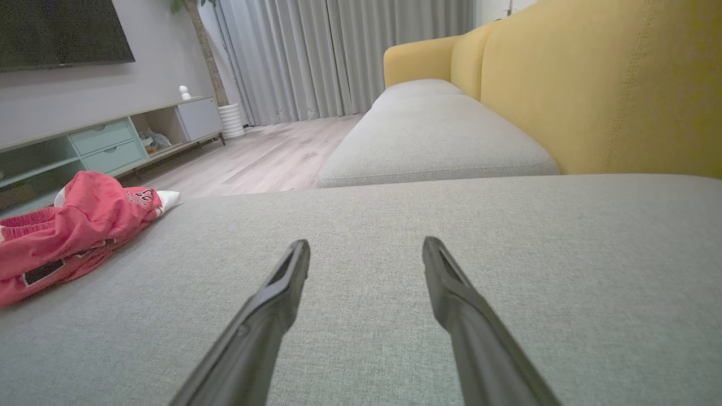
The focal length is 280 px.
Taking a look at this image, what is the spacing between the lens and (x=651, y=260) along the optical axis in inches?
9.04

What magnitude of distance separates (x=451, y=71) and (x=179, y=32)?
2.770 meters

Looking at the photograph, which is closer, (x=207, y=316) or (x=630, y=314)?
(x=630, y=314)

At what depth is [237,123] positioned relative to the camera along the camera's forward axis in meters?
3.221

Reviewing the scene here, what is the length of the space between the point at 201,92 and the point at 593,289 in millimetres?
3827

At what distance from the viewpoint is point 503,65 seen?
1.047 metres

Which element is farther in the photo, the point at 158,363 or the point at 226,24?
the point at 226,24

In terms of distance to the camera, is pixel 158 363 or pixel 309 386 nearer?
pixel 309 386

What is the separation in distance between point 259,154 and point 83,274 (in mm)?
2232

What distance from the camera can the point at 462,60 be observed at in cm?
181.5

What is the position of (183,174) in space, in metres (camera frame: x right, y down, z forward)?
(-1.417, -0.407, 2.202)

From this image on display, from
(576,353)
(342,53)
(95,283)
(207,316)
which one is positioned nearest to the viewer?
(576,353)

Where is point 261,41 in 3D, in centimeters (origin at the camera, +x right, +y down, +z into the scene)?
(-123.0, -226.7, 338.1)

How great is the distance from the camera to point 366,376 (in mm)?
184

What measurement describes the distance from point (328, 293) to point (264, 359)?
0.589 feet

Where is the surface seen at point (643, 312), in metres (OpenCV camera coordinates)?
(0.201, 0.062, 0.190)

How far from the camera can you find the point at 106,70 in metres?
2.122

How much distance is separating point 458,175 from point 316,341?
1.667 ft

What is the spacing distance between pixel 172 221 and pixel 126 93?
271.7cm

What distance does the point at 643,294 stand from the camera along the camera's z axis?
20.2cm

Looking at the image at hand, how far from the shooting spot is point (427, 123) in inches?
34.35

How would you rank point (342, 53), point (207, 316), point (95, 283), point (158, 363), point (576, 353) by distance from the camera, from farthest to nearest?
1. point (342, 53)
2. point (95, 283)
3. point (207, 316)
4. point (158, 363)
5. point (576, 353)

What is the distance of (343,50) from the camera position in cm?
331.6
